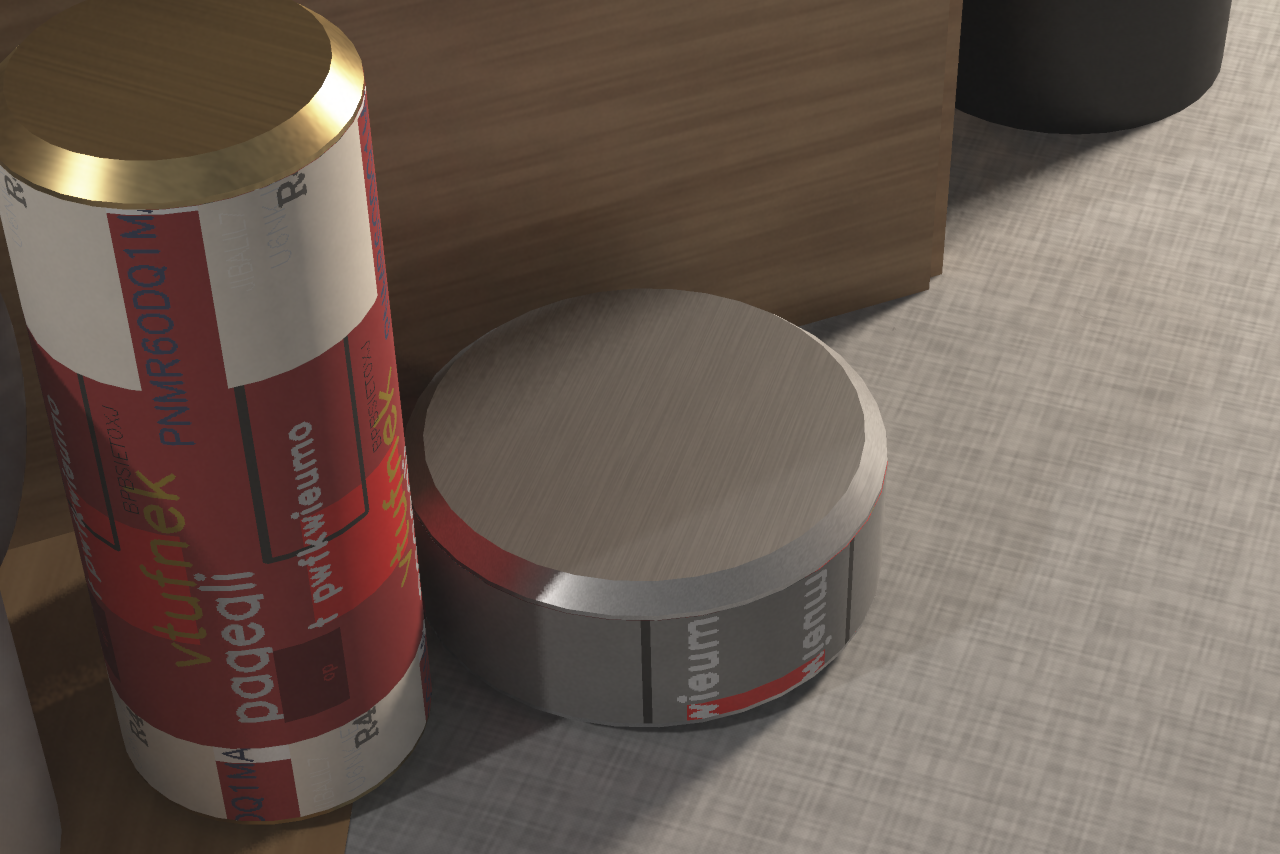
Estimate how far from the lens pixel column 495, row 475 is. 428 millimeters
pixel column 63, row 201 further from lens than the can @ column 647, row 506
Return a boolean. false
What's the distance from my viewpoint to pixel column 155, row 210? 328 millimeters
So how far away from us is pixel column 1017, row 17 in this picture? 545 millimeters
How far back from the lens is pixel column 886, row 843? 411 millimeters
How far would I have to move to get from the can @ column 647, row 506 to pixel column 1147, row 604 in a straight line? 96 millimeters
